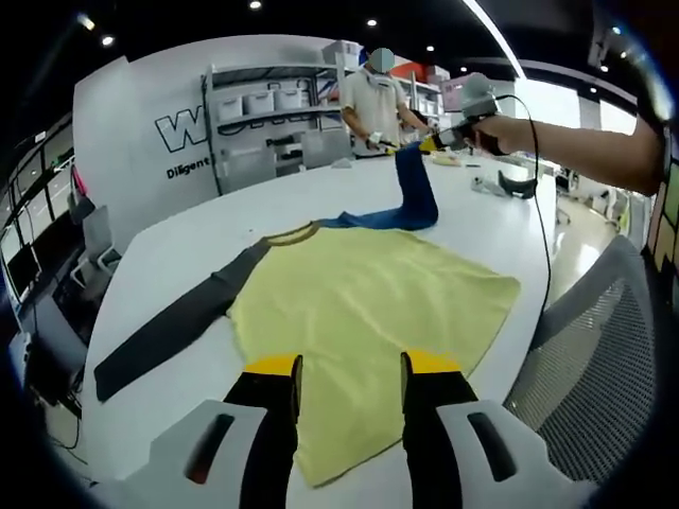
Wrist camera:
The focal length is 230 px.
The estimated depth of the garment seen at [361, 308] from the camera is 28.0 cm.
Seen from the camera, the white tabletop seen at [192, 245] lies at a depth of 50.1 cm.
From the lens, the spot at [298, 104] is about 196.8 cm away.
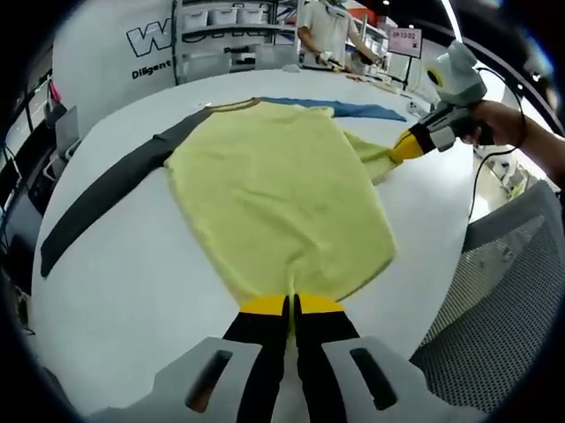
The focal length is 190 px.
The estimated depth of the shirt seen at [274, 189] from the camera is 18.5 cm.
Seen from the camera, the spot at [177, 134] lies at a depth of 26.4 cm.
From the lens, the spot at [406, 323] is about 10.5 cm away.
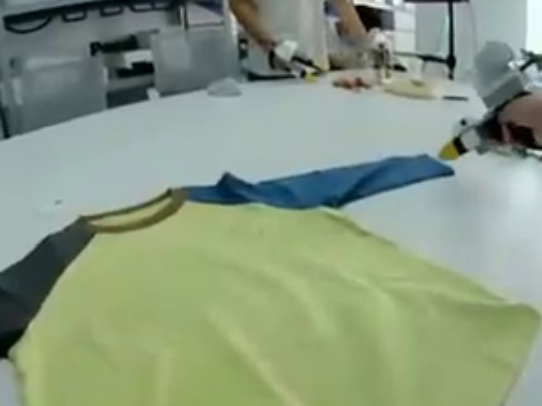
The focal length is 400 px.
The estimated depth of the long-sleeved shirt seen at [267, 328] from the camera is 28.0 cm.
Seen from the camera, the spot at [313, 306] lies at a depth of 30.3 cm.
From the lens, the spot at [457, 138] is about 50.7 cm away.
